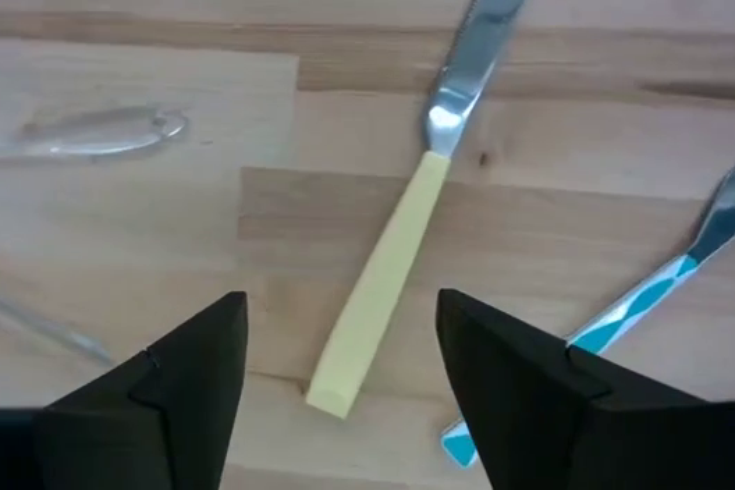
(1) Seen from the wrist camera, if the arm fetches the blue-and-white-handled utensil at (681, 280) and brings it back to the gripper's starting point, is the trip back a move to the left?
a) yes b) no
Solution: a
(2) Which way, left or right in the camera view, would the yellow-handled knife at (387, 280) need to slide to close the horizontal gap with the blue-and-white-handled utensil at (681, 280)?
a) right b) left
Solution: a
